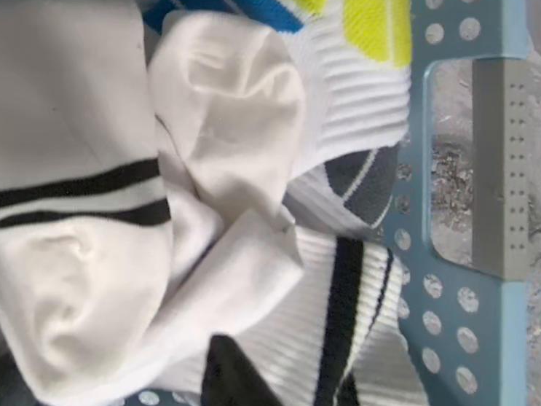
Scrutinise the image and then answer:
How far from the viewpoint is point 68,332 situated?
0.481 ft

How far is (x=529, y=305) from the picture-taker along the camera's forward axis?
1.228 ft

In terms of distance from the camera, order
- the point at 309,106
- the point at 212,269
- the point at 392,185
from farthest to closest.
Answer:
1. the point at 392,185
2. the point at 309,106
3. the point at 212,269

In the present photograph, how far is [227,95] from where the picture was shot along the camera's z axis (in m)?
0.178

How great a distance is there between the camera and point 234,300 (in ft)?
0.584

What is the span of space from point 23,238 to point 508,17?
7.78 inches

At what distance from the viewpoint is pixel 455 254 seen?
34.3 centimetres

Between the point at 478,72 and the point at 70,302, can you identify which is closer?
the point at 70,302

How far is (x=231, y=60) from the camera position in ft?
0.568

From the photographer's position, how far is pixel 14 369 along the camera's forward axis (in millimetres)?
160

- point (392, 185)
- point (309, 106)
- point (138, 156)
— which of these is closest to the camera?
point (138, 156)

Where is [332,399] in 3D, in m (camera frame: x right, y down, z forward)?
(0.017, 0.063, 0.212)

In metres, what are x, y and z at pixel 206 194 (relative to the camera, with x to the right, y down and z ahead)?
(-0.022, -0.003, 0.176)

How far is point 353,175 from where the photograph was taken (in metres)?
0.221

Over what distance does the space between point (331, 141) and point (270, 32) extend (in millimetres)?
46

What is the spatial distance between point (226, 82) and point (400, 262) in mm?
133

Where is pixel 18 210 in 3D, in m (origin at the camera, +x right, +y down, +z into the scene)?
(-0.068, 0.004, 0.125)

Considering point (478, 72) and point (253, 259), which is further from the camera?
point (478, 72)

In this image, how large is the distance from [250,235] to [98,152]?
0.204ft

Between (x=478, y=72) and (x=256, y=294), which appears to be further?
(x=478, y=72)

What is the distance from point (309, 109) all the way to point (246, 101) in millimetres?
26

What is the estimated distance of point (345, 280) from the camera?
21.9cm

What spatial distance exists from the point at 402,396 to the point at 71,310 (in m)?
0.135
